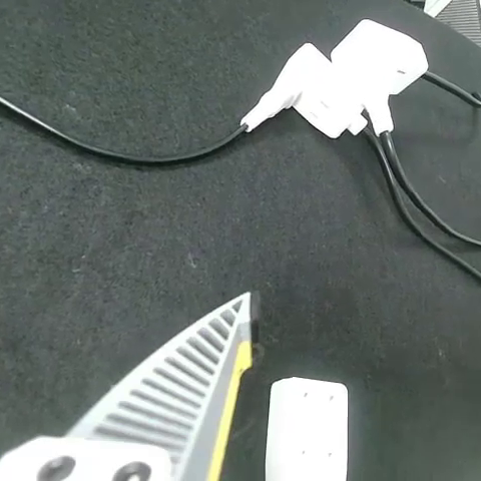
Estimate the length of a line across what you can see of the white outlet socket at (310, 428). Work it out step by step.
Actual size ≈ 3.3 cm
Edges: (268, 428), (347, 428)
Size in pixels = 347 - 268 = 79 px
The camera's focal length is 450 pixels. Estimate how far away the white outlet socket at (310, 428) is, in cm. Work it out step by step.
Distance from the camera = focal length * actual size / size in pixels = 450 * 3.3 / 79 = 18.8 cm
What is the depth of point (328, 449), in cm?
18.5
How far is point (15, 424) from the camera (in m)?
0.158
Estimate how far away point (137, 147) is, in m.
0.218
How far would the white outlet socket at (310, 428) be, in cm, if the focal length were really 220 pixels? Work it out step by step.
Distance from the camera = focal length * actual size / size in pixels = 220 * 3.3 / 79 = 9.2 cm
